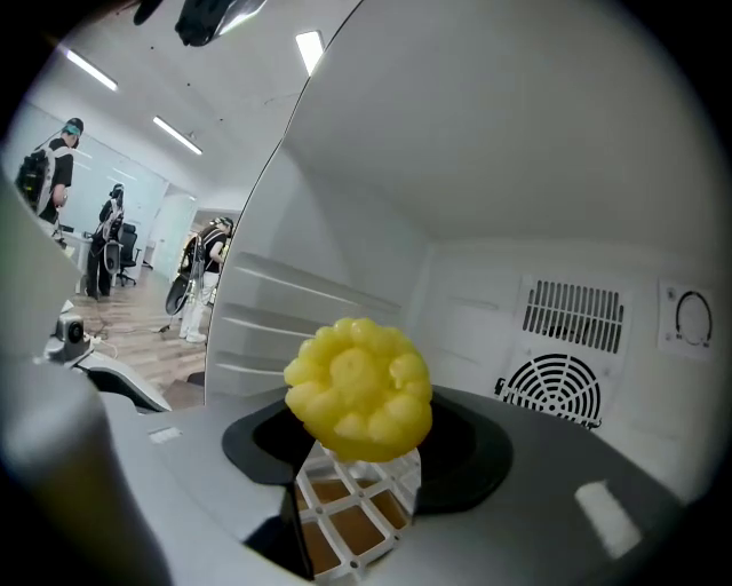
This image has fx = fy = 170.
The point at (219,221) is it farther from camera than the point at (474,302)?
A) Yes
B) No
A
Determine whether the point at (421,303) is located at a distance greater than 50cm from the camera.
A) Yes
B) No
B
Can you measure the point at (474,302) to the point at (421,303)?
A) 60.8cm
B) 29.1cm
C) 13.9cm
D) 6.6cm
D
What's the camera depth reading for the point at (359,180)?
A) 38.1cm
B) 13.8cm
C) 27.2cm
D) 19.4cm
B
Give me the depth of the point at (348,150).
A) 21.7cm
B) 5.5cm
C) 10.9cm
C
Estimate the camera's range to the point at (516,375).
A) 11.2cm
B) 23.1cm
A
Roughly how far is the point at (243,299) from the point at (359,180) in the actual scene?
A) 14.1cm
B) 9.2cm
C) 21.6cm
A
